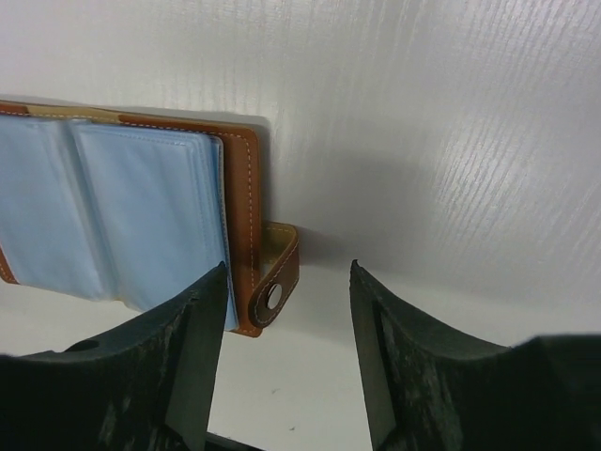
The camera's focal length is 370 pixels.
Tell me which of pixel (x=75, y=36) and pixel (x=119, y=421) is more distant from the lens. pixel (x=75, y=36)
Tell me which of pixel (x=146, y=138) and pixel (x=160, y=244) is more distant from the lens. pixel (x=160, y=244)
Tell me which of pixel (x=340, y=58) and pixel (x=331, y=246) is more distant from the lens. pixel (x=331, y=246)
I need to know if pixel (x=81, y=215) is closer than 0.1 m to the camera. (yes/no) no
